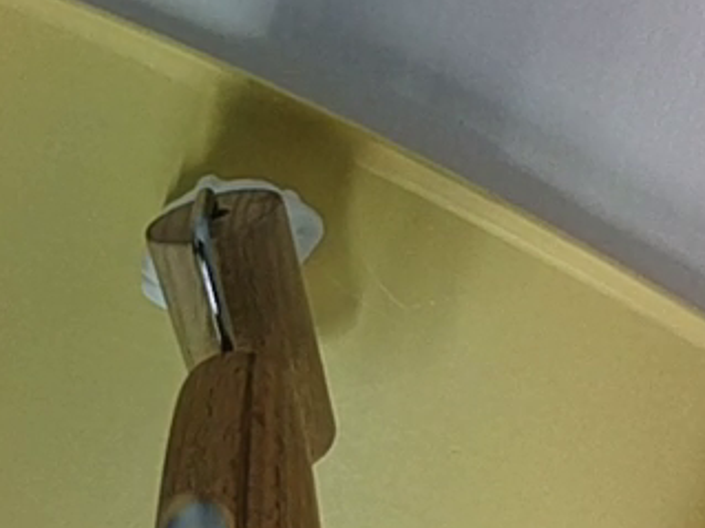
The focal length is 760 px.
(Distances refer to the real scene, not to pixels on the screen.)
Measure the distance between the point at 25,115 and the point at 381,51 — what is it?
10.2cm

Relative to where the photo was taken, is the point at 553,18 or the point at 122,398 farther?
the point at 122,398

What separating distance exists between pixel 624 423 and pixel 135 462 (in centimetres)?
15.0

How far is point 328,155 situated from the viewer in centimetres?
20.2

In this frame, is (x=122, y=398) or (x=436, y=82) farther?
(x=122, y=398)

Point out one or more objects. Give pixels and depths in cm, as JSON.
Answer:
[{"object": "pin", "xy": [246, 409], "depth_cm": 11.6}]

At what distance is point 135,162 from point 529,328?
119 mm

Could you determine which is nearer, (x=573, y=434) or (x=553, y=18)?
(x=553, y=18)

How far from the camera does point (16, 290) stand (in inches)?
8.41

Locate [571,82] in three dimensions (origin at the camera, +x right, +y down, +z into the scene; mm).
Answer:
(60, -48, 198)

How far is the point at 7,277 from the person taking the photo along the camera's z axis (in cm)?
21.3

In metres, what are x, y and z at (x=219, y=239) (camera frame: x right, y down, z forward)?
(-0.025, -0.005, 0.141)

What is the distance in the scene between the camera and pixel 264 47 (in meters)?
0.20

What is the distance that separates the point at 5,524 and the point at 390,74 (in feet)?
0.64

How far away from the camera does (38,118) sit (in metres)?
0.20

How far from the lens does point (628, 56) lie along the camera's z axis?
19.5 centimetres

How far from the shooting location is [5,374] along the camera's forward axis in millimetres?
220

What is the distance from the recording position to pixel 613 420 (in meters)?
0.22
